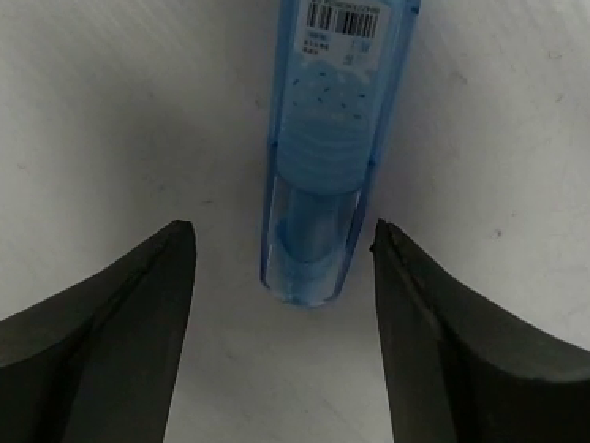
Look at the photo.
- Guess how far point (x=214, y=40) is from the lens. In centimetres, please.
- 13.1 cm
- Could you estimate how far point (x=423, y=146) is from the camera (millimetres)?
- 139 mm
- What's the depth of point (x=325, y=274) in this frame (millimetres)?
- 151 mm
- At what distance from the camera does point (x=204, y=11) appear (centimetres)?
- 12.8 cm
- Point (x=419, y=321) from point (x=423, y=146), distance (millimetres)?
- 57 mm
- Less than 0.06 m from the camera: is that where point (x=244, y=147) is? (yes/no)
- no
